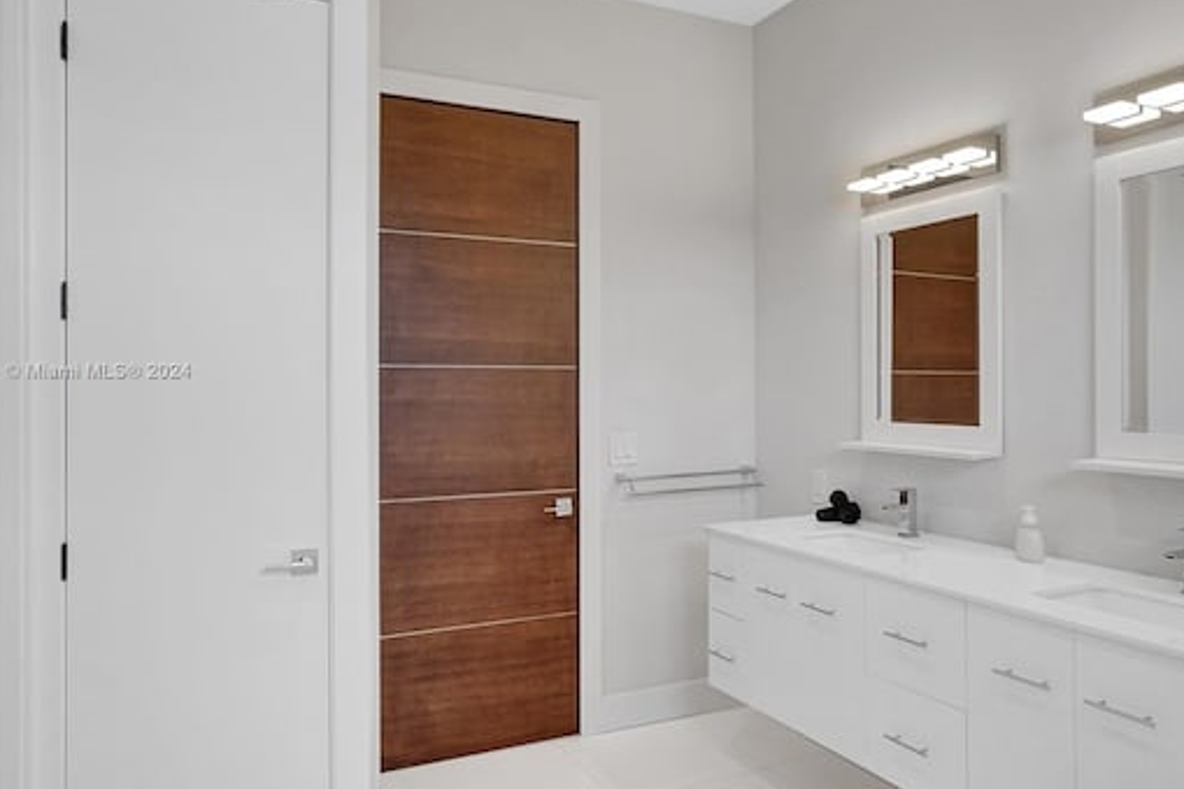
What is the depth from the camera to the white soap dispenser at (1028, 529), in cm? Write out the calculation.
Edge pixels: (1026, 504), (1032, 562)
Physical size across the line of sight: about 15.8 cm
Apparent size = sqrt((1032 - 1026)^2 + (562 - 504)^2) = 58 px
Focal length: about 870 px
Depth = focal length * physical size / apparent size = 870 * 15.8 / 58 = 237.0 cm
